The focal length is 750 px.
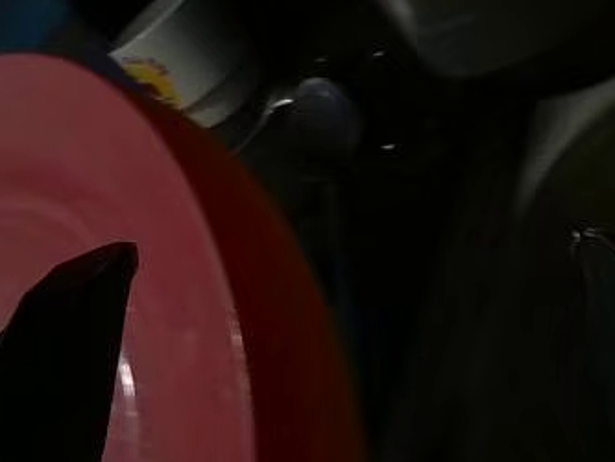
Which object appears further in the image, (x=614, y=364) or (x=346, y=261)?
(x=346, y=261)

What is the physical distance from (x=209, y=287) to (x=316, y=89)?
0.889 ft

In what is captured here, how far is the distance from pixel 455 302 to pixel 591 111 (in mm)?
101

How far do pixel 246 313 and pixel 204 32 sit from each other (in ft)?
1.265

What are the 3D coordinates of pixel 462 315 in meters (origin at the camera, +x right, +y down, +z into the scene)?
(0.056, 0.030, 0.279)

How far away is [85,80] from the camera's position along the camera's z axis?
0.528ft

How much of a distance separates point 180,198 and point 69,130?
54mm

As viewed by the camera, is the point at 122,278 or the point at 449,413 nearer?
the point at 122,278

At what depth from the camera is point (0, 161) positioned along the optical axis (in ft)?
0.659

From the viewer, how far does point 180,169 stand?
5.27 inches

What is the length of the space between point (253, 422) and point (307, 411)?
1.3 cm

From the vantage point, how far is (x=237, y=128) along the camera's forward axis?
1.612 ft

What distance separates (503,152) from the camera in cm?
31.8

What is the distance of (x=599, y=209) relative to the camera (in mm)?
300

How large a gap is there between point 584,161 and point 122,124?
21.5 centimetres

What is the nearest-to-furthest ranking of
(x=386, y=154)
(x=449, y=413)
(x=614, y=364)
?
(x=614, y=364) < (x=449, y=413) < (x=386, y=154)

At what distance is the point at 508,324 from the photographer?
0.286 meters

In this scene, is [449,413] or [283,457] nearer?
[283,457]

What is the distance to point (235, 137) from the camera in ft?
1.591

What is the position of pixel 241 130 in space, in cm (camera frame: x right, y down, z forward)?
(-4.4, -6.7, 48.8)

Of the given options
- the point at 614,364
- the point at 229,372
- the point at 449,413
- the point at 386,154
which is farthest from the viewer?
the point at 386,154

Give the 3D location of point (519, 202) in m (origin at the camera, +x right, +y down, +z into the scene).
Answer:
(0.086, -0.012, 0.306)

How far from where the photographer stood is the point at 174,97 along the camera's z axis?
486 mm
